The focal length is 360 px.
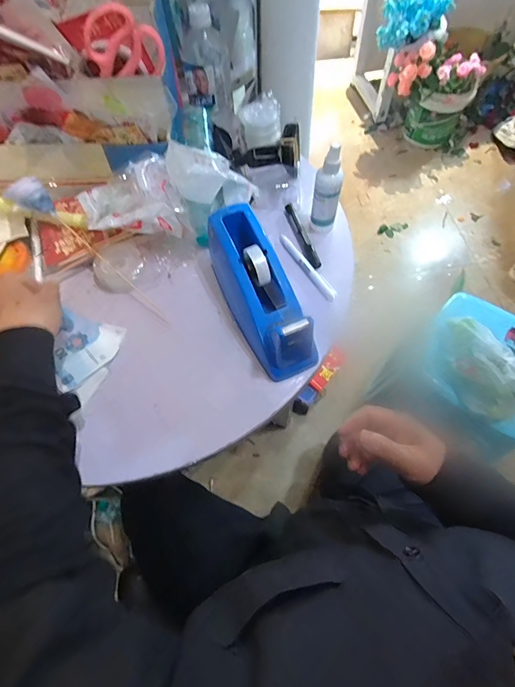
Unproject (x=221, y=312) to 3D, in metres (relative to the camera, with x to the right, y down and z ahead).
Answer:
(-0.050, -0.044, 0.504)

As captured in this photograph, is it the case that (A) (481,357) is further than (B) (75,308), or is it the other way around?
(A) (481,357)

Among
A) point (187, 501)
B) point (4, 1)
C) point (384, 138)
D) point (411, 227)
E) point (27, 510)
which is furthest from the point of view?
point (384, 138)

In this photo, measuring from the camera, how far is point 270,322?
16.98 inches

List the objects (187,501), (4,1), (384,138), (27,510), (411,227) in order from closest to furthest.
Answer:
(27,510) < (4,1) < (187,501) < (411,227) < (384,138)

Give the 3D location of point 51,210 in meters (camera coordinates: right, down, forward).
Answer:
(-0.289, -0.188, 0.509)

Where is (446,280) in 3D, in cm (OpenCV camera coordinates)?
(70.0, -23.5, 133.1)

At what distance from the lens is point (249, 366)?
1.544 feet

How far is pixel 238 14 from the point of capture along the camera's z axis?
0.69 metres

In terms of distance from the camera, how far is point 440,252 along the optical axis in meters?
1.43

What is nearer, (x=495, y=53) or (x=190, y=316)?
(x=190, y=316)

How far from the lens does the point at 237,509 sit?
25.45 inches

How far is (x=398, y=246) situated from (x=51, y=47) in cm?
128.0

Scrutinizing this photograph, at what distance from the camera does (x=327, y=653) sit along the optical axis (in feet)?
0.68

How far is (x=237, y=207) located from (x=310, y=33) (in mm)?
392

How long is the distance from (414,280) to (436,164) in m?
0.70

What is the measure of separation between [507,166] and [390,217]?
64.8cm

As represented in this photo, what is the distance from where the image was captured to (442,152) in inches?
64.60

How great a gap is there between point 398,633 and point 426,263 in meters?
1.42

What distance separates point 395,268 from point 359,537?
1222 millimetres

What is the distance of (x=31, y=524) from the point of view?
290 mm

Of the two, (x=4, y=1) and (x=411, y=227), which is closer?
(x=4, y=1)

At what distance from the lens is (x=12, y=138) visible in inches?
20.37
